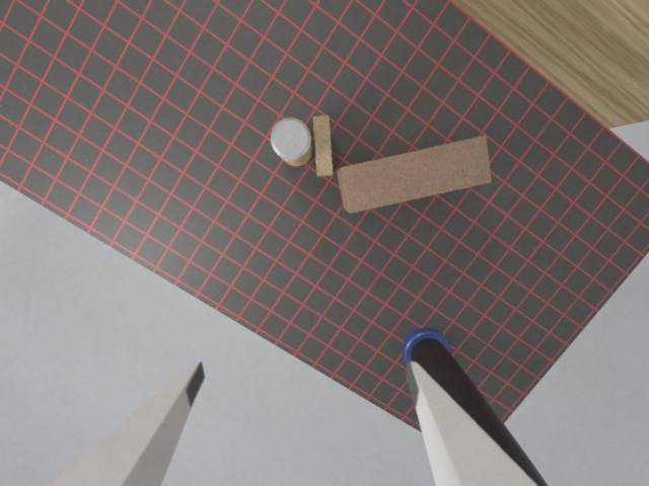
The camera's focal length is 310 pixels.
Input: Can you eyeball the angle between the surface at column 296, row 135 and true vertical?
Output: 90 degrees
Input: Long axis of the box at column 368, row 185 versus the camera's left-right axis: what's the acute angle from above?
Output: 12 degrees
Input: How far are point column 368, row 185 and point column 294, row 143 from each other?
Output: 5 inches
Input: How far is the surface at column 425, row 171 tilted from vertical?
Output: 90 degrees
